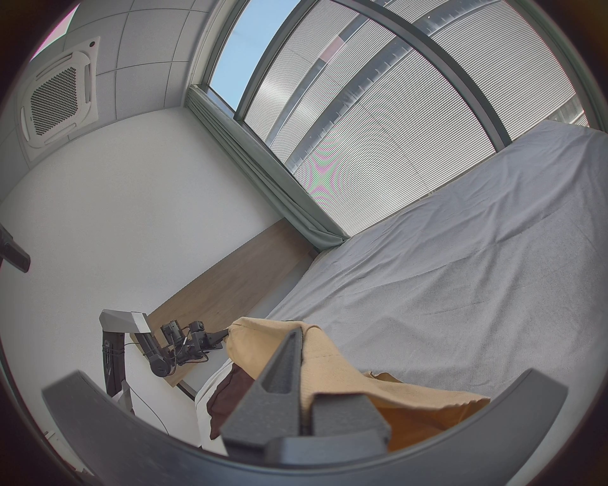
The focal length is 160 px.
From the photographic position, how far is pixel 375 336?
0.341 m

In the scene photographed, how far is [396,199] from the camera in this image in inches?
41.12

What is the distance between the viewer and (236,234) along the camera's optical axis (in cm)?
124.2

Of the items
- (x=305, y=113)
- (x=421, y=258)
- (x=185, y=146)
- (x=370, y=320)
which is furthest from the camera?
(x=185, y=146)

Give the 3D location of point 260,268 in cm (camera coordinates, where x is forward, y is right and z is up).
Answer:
(118.6, -31.7, -18.6)

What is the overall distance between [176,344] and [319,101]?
154.2 centimetres

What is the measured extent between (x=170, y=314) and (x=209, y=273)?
0.354 m

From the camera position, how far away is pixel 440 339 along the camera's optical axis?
0.704 feet

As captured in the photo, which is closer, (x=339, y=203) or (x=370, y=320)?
(x=370, y=320)

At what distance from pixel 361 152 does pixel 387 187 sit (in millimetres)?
305

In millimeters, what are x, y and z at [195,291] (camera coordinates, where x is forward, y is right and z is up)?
(879, -665, -296)

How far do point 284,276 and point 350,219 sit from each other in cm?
70.1

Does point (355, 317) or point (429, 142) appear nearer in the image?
point (355, 317)

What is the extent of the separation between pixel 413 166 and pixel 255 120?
1439mm

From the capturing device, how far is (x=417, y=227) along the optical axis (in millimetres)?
631

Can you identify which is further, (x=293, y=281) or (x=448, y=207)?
(x=293, y=281)

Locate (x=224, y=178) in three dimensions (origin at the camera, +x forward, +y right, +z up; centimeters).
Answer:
(138.5, -73.5, 60.7)

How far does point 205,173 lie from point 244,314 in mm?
1242

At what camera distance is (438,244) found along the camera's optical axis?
0.431 meters

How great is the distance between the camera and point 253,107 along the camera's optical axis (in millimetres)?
1266

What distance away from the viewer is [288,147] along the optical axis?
1.282 meters

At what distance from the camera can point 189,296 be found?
844 mm

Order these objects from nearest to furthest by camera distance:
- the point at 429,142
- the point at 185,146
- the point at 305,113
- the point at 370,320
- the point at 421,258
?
the point at 370,320 → the point at 421,258 → the point at 429,142 → the point at 305,113 → the point at 185,146
